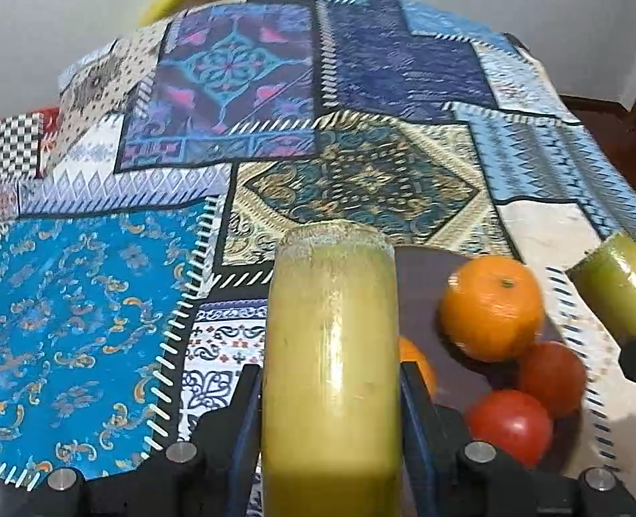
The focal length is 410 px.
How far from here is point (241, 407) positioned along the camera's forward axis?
96mm

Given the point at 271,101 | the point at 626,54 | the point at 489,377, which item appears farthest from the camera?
the point at 626,54

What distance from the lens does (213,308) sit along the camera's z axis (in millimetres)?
257

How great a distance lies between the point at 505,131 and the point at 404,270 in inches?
9.78

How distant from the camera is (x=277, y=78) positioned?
41.4 cm

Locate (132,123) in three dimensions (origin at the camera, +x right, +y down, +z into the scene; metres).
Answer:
(-0.194, -0.141, 0.382)

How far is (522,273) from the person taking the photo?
9.05 inches

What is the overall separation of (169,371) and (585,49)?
2069 millimetres

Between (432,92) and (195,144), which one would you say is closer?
(195,144)

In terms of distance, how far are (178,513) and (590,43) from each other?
6.999 ft

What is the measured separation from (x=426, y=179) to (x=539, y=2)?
152.0 centimetres

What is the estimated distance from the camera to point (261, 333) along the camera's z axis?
240mm

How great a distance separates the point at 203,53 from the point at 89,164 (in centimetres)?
18.2

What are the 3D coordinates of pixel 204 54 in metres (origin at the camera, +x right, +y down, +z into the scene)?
(-0.132, -0.236, 0.420)

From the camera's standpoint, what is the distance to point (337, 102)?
391 mm

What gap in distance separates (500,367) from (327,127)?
0.880 ft

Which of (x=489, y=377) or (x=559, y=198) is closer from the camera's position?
(x=489, y=377)

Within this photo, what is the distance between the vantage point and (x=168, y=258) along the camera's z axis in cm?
30.7

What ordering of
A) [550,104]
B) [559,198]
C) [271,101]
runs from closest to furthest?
[559,198] → [271,101] → [550,104]

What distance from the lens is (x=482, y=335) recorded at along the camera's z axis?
21.8cm

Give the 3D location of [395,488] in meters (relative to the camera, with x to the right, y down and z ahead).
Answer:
(0.019, 0.059, 0.092)

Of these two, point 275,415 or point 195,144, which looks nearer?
point 275,415

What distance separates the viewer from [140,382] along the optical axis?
0.718 feet
